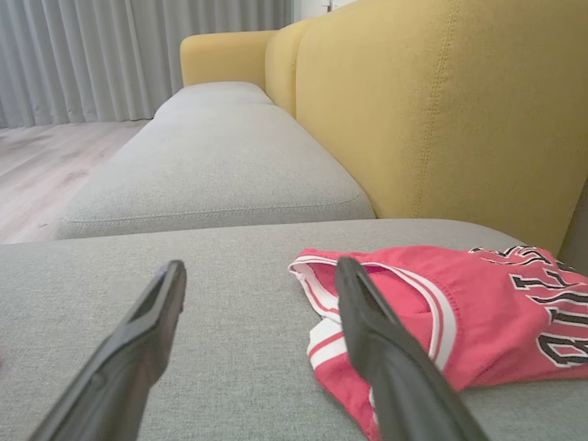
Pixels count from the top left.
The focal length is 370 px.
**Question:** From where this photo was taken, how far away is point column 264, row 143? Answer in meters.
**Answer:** 0.884 m

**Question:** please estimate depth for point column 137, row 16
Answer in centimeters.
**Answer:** 324.8 cm

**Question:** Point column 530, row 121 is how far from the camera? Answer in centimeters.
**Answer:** 57.0 cm

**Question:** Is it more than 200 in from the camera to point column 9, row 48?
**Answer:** no

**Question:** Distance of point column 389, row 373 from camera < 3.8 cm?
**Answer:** no

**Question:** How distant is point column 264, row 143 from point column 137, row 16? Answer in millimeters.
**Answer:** 3173 mm

